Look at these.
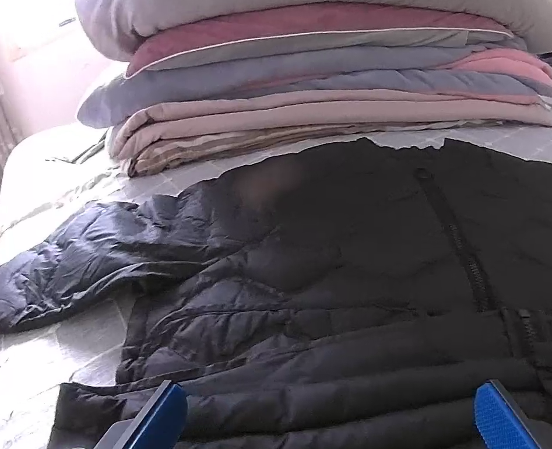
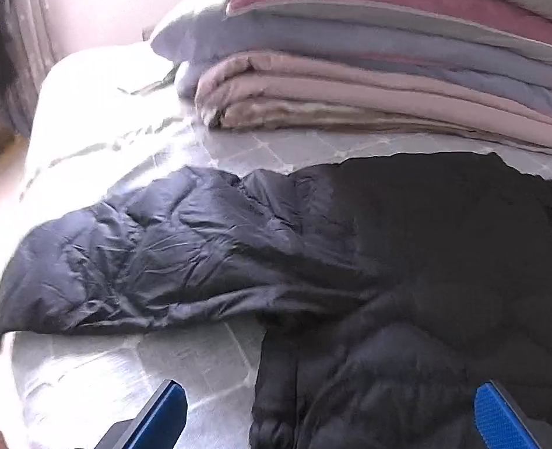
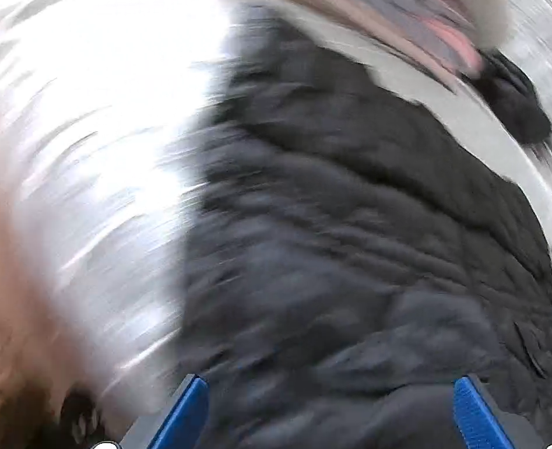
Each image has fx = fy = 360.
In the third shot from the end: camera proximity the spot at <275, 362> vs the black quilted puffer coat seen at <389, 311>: spot at <275, 362>
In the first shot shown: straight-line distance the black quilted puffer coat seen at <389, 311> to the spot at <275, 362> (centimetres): 10.1
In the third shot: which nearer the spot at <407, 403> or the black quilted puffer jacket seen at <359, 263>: spot at <407, 403>
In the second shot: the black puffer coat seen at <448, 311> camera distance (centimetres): 24.9
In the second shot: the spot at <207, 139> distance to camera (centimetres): 49.3
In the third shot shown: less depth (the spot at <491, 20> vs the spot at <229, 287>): spot at <229, 287>
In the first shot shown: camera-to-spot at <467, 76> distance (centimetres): 56.2
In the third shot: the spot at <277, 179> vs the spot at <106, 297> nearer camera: spot at <106, 297>
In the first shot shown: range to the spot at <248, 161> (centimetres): 55.6
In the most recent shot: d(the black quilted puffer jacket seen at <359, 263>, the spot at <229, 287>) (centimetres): 9.4
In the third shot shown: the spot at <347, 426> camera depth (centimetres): 16.0
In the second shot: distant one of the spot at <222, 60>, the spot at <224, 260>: spot at <222, 60>
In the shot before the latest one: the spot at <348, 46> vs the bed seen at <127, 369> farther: spot at <348, 46>
